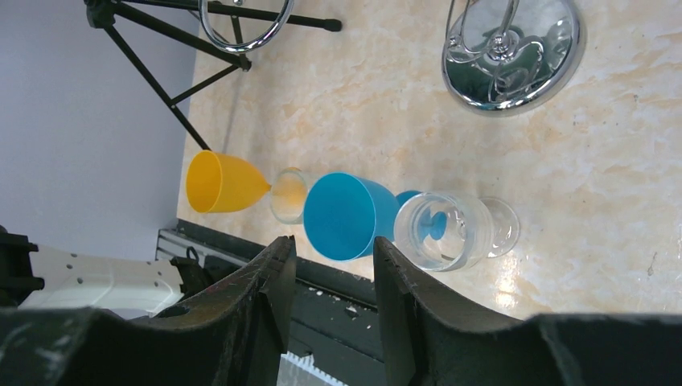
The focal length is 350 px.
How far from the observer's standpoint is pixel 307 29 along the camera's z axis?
0.590 metres

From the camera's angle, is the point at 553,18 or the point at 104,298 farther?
the point at 104,298

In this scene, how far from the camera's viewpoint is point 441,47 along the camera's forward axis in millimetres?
448

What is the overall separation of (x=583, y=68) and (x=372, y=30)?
0.921 ft

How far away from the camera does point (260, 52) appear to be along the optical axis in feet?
2.159

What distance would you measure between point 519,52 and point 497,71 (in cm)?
2.8

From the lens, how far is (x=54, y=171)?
2.144 ft

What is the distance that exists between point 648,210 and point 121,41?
0.651 metres

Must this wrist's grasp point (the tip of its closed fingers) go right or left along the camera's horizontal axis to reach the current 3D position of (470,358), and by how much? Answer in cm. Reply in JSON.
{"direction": "right", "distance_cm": 2.2}

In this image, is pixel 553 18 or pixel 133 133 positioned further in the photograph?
pixel 133 133

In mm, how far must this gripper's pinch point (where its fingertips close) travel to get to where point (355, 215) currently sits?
189

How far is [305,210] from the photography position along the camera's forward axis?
0.345 meters

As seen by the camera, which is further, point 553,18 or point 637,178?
point 553,18

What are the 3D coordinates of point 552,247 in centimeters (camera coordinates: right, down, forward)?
(22.1, 5.5, 36.2)

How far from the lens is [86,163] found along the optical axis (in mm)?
692

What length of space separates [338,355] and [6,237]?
0.415 meters

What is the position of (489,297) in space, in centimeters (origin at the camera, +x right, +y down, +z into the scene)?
(17.0, 11.7, 39.6)

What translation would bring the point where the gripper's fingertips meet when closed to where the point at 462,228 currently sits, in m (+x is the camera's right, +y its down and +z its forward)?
(0.090, 0.003, 0.099)

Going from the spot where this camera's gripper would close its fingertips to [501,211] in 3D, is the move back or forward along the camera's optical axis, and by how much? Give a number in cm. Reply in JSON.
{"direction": "forward", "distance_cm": 24.5}

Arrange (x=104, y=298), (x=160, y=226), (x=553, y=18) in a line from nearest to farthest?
(x=553, y=18) → (x=104, y=298) → (x=160, y=226)

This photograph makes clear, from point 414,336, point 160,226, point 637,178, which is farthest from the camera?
point 160,226

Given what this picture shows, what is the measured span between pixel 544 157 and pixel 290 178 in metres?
0.346

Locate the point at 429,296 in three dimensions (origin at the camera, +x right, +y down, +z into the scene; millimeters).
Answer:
(21, 24, 84)

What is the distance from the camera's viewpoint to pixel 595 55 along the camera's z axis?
350mm

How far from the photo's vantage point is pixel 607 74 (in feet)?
1.127

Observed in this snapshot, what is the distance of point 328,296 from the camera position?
1.733 ft

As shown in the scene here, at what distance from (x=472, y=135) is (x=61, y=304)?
50.5cm
